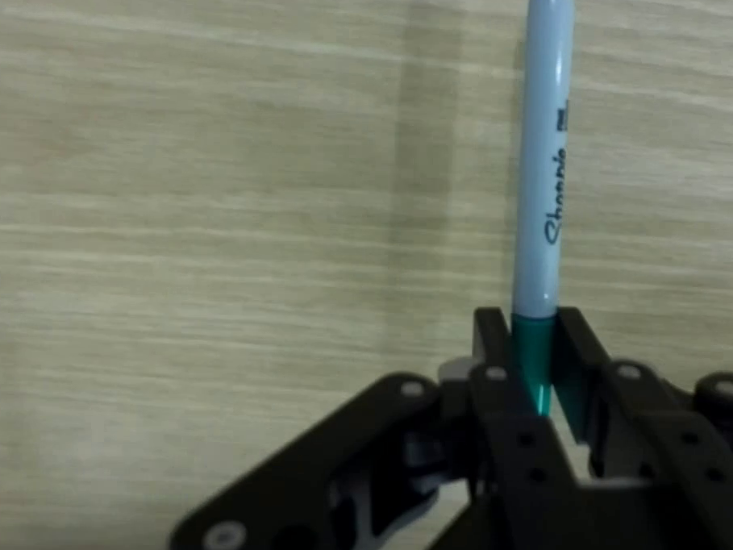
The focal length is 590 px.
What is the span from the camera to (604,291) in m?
0.187

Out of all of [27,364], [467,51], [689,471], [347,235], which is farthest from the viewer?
[27,364]

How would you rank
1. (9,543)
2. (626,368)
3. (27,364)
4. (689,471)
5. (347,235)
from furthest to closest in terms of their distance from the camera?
(9,543) → (27,364) → (347,235) → (626,368) → (689,471)

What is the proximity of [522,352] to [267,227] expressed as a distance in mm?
86

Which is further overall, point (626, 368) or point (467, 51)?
point (467, 51)

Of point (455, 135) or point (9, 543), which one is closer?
point (455, 135)

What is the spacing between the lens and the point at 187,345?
203 mm

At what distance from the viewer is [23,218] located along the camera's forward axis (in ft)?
0.625

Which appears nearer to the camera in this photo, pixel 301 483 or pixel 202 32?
pixel 301 483

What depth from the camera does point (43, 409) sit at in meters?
0.216

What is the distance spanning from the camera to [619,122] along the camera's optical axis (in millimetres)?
168

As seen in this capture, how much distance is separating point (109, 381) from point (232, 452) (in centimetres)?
4.9

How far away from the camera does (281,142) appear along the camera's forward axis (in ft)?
0.580

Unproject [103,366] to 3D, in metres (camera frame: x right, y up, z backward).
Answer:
(-0.088, -0.031, -0.208)

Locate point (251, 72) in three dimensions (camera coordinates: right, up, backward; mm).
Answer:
(-32, 57, -170)

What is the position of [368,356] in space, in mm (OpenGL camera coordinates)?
(1, -27, -200)

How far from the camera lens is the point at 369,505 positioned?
10.6 cm

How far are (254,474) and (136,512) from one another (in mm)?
160

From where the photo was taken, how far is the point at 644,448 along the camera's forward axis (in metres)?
0.094

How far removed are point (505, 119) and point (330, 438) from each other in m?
0.109

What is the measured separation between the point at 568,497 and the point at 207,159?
14.1 cm

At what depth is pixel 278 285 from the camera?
0.635 feet

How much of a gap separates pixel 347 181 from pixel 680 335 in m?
0.121
